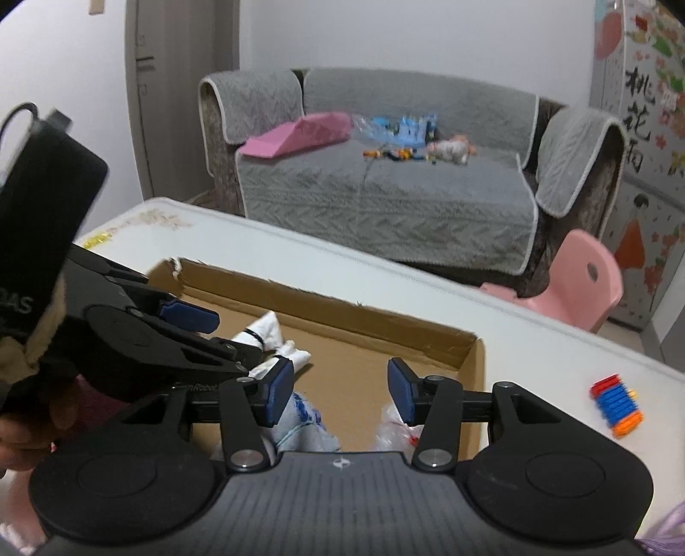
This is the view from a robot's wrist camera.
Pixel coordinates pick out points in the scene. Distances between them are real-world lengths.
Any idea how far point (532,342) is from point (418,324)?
I'd say 15.1 centimetres.

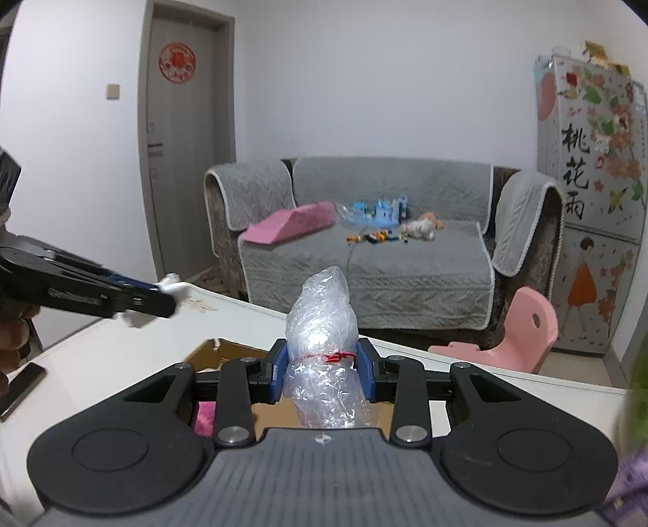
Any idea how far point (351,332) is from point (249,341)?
I'd say 41.1 centimetres.

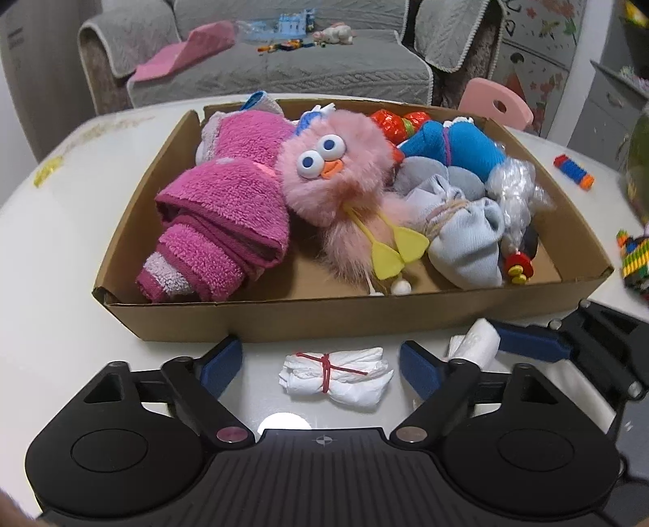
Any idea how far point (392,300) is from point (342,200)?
I'd say 5.6 centimetres.

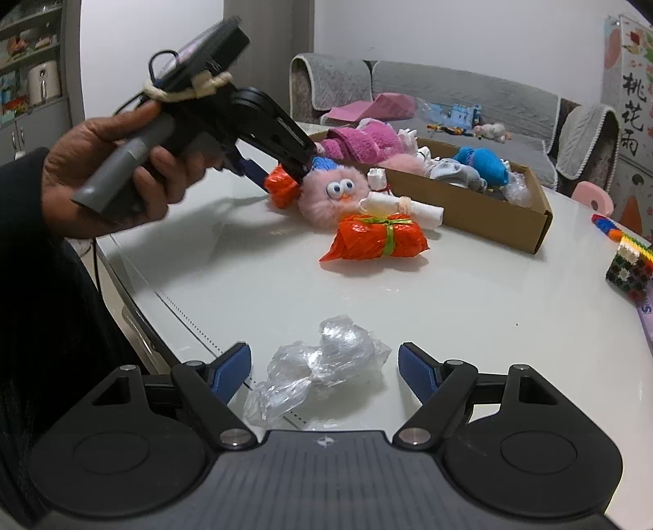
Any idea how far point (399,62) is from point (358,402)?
I'd say 200.1 centimetres.

